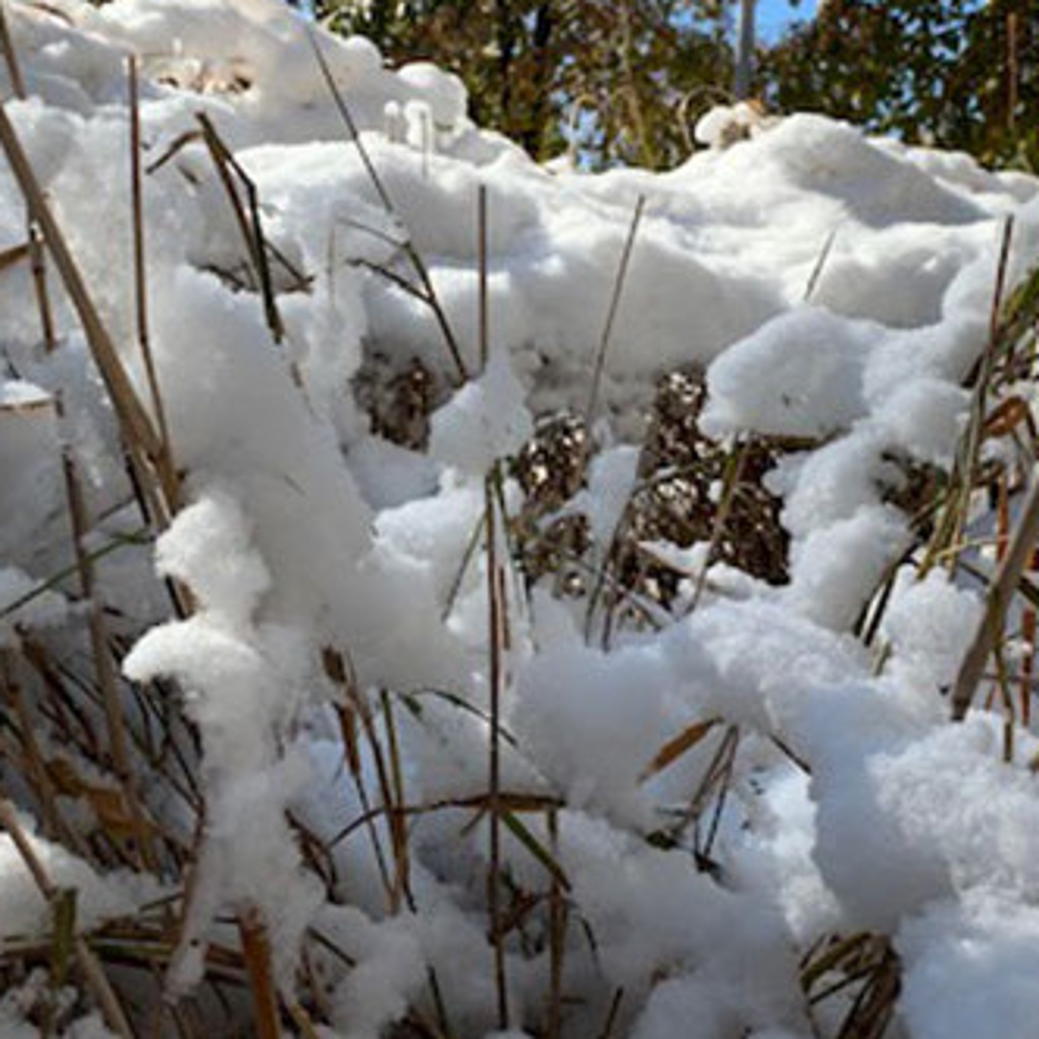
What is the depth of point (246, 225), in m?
0.809
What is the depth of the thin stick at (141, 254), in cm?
66.1
